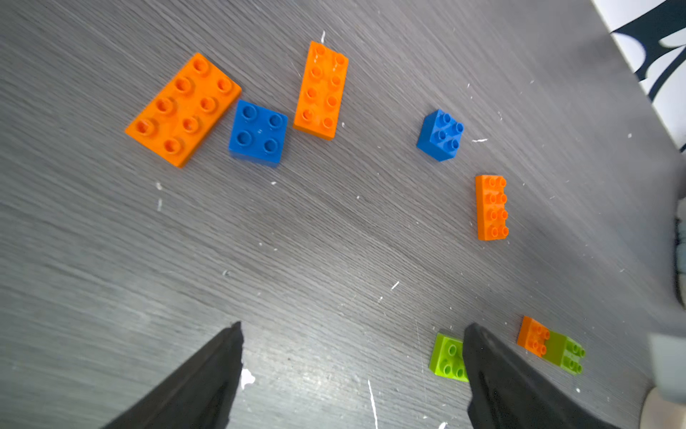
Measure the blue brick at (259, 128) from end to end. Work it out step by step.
True size: about 3.3 cm
Opposite edges: (252, 161), (264, 108)
Size in pixels = sqrt((264 - 252)^2 + (161 - 108)^2) = 54 px
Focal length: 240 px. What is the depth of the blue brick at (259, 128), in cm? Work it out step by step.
Distance from the camera = focal length * true size / size in pixels = 240 * 3.3 / 54 = 14.7 cm
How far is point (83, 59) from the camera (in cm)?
13.7
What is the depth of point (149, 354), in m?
0.143
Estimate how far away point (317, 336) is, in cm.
18.2
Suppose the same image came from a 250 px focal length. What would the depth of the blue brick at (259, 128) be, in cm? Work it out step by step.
Distance from the camera = focal length * true size / size in pixels = 250 * 3.3 / 54 = 15.3 cm
